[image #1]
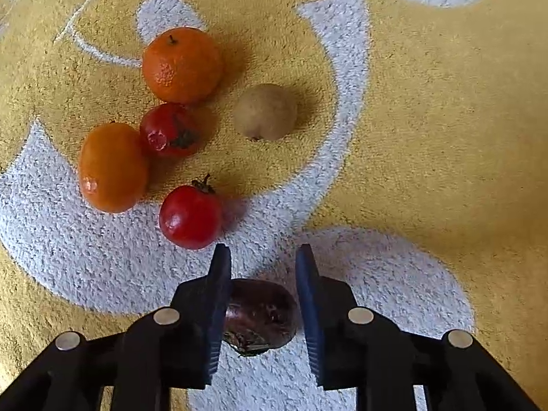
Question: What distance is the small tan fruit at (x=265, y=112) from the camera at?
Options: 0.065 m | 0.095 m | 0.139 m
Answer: 0.139 m

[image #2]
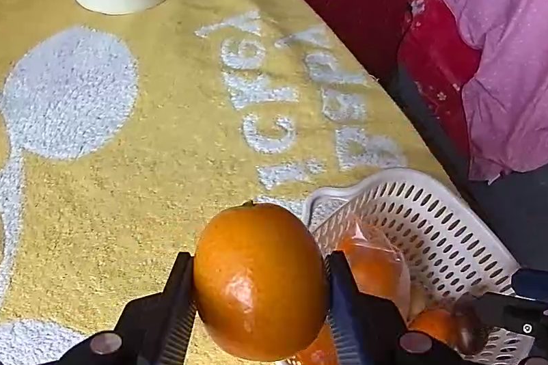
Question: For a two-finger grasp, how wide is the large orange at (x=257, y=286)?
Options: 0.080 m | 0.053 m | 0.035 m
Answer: 0.035 m

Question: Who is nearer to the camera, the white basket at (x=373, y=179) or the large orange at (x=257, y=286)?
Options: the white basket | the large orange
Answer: the large orange

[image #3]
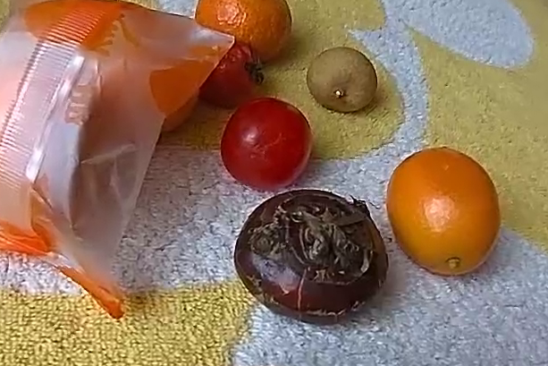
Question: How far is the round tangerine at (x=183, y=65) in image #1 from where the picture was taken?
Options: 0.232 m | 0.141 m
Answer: 0.141 m

